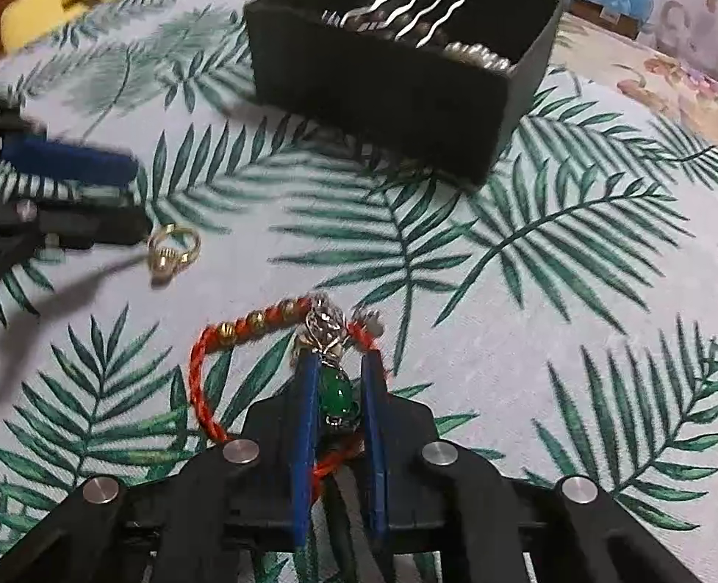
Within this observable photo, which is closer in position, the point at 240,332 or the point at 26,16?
the point at 240,332

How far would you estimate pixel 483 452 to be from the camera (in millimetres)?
125

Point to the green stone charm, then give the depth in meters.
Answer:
(336, 393), 0.118 meters

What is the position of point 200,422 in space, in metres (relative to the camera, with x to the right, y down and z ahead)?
(-0.047, 0.040, 0.127)

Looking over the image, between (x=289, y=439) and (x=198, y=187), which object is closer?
(x=289, y=439)

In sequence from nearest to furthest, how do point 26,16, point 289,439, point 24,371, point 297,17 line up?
point 289,439, point 24,371, point 297,17, point 26,16

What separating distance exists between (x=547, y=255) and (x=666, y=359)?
0.064 m

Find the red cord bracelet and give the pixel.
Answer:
[222, 340]

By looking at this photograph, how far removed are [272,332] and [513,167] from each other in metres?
0.131

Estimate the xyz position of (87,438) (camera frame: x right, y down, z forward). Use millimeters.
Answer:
(-85, 49, 120)

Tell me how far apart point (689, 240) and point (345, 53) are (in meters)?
0.181

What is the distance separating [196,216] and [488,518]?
0.153 meters

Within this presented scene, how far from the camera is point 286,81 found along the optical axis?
19.6 centimetres

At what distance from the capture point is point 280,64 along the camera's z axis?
0.190m

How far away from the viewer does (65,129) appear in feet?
0.689

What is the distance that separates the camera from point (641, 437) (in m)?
0.125

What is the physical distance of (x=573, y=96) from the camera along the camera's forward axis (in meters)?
0.233

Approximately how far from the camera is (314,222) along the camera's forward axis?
173 mm

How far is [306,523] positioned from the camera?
0.070m
